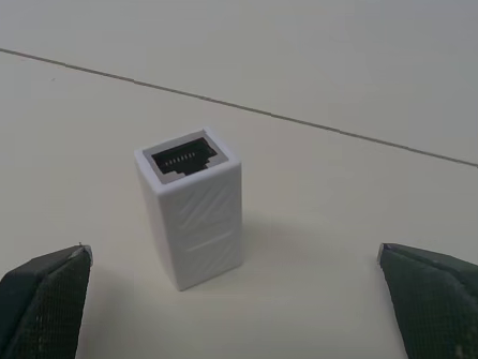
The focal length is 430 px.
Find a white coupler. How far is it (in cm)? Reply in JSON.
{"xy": [190, 217], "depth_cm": 9.1}
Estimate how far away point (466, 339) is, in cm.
6.7
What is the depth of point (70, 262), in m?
0.084
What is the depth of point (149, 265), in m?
0.110
